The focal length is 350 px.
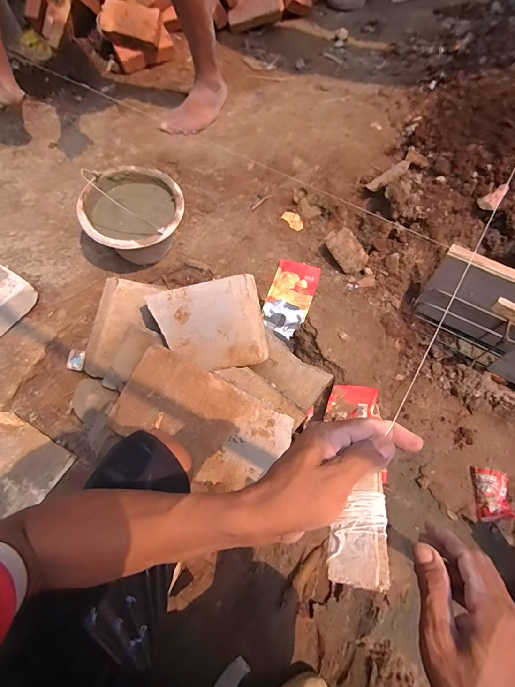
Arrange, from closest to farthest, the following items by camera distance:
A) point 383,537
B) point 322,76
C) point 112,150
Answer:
point 383,537 → point 112,150 → point 322,76

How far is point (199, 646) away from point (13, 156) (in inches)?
52.41

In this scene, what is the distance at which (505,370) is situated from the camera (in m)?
0.921

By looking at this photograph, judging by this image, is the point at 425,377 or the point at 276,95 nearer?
the point at 425,377

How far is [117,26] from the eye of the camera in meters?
1.056

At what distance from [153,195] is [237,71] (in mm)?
661

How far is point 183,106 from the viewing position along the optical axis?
3.345 ft

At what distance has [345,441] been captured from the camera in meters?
0.296

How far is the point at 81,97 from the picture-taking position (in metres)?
1.077

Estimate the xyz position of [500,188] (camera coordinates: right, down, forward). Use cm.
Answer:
(61.5, -39.3, 88.0)

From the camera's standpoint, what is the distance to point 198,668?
0.567m

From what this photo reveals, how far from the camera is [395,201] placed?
90.9 centimetres

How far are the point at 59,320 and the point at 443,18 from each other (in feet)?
5.360

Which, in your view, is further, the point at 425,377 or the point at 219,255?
the point at 219,255

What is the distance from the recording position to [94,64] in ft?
3.779

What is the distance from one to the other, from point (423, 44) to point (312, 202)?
2.424ft

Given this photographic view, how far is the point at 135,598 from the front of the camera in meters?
0.389

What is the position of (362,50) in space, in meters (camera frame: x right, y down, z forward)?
(0.358, -0.993, 1.180)

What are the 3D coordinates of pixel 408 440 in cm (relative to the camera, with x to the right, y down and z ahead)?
(13.1, 8.4, 30.1)

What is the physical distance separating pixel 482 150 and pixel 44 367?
1.210 m

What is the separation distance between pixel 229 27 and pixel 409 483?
5.032ft

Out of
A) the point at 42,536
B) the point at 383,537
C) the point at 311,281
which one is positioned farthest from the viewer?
the point at 311,281

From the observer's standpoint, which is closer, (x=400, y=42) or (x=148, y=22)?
(x=148, y=22)
